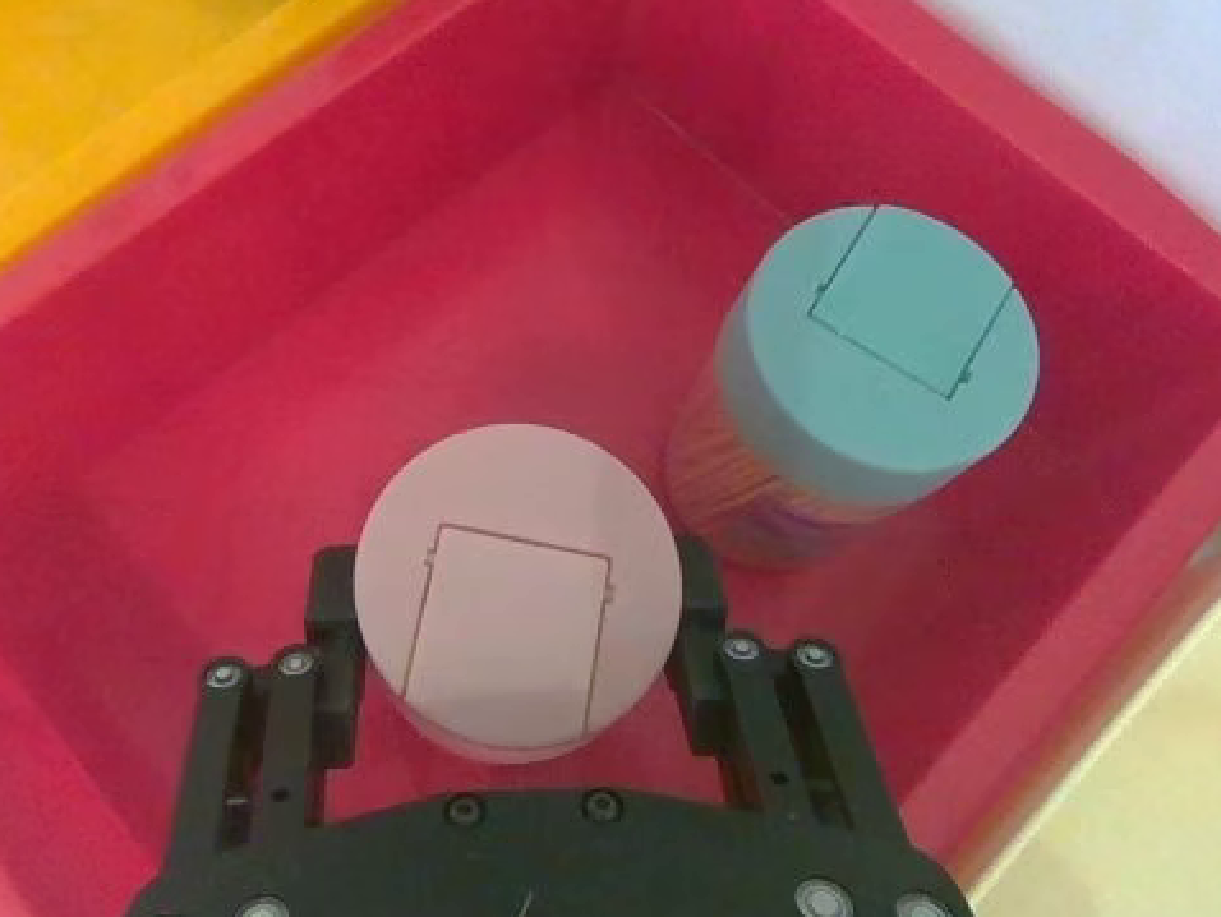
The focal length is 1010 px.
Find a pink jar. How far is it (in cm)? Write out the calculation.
Pixel: (517, 604)
Opposite edges: (424, 453), (611, 721)
Size in pixels = sqrt((611 - 424)^2 + (721 - 453)^2) = 327 px
Physical size: about 4.9 cm
Distance from the camera = focal length * physical size / size in pixels = 1010 * 4.9 / 327 = 15.1 cm
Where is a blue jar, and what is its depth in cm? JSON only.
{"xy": [874, 381], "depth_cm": 16.2}
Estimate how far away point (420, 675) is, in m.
0.146
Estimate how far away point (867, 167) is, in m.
0.231
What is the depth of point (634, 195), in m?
0.268
